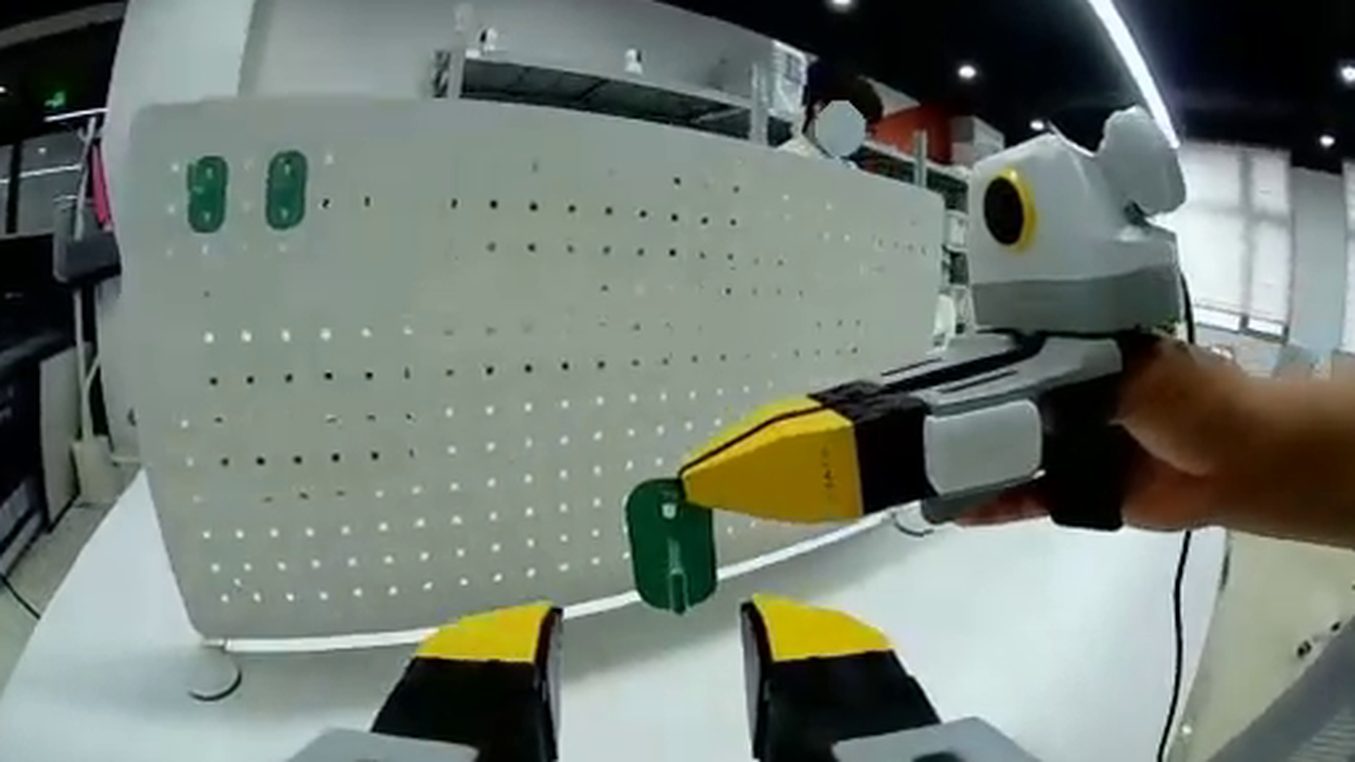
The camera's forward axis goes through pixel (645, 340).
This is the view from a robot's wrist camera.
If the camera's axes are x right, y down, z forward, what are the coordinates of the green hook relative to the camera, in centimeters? (0.8, 5.5, 14.7)
